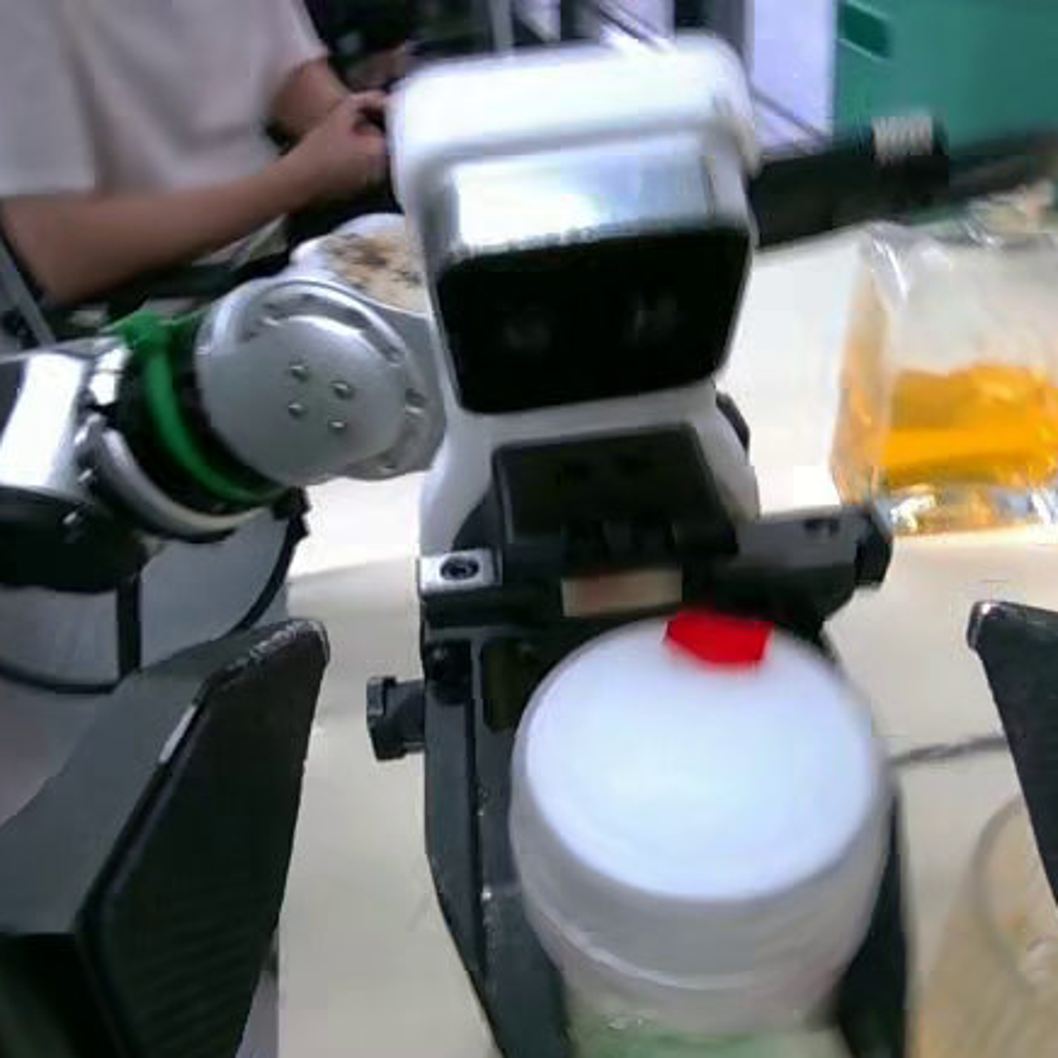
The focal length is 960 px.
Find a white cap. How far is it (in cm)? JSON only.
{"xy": [702, 794], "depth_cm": 8.7}
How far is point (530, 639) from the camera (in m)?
0.136
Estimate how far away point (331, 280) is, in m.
0.223
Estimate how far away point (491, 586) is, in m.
0.134
